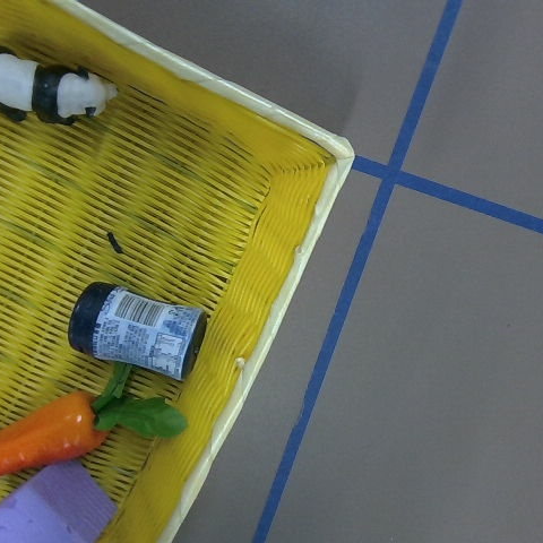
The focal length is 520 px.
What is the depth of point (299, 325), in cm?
39.0
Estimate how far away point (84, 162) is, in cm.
35.5
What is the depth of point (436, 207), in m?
0.38
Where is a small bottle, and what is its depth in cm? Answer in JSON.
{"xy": [138, 330], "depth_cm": 32.9}
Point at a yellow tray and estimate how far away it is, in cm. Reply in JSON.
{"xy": [296, 258], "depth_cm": 30.8}
